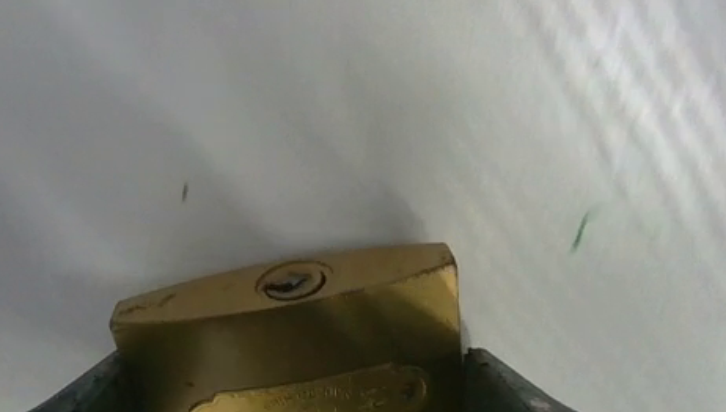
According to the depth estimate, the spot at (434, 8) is 12.7 cm from the camera.
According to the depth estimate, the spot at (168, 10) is 12.6 cm from the camera.
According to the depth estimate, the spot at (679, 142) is 13.5 cm from the camera.
